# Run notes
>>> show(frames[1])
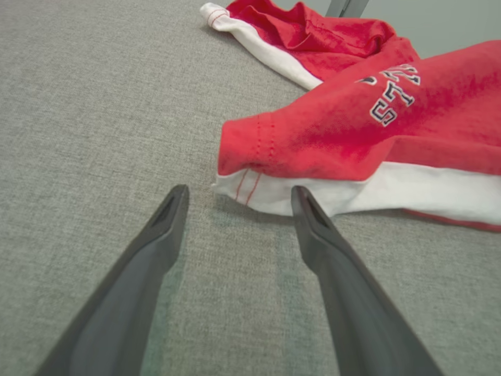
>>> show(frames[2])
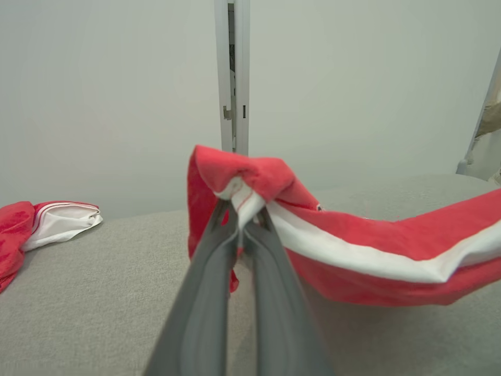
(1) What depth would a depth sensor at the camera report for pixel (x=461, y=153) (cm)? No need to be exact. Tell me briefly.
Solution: About 106 centimetres from the camera.
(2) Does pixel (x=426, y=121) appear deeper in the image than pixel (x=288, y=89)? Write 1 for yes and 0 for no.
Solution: 1
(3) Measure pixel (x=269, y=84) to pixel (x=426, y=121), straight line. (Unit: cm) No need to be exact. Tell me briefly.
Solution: Estimated: 62 centimetres.
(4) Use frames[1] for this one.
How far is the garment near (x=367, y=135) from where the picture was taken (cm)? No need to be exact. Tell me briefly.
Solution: Roughly 12 centimetres from the viewpoint.
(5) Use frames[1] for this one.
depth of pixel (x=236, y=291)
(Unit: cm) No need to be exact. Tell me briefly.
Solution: Close to 11 centimetres.
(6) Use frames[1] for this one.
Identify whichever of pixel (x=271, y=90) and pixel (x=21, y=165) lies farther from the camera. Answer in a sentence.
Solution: Pixel (x=271, y=90), it's more distant.
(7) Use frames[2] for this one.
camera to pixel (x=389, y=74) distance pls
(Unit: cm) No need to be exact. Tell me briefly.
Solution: 80 centimetres, roughly.
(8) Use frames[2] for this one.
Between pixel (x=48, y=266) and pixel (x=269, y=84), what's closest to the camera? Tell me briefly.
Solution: Pixel (x=48, y=266), it seems.
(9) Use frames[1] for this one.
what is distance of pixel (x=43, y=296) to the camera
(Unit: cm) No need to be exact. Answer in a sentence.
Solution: I'd estimate 9 centimetres.
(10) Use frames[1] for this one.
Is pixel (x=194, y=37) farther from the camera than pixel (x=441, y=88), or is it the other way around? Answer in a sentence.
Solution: Pixel (x=194, y=37) is further away.
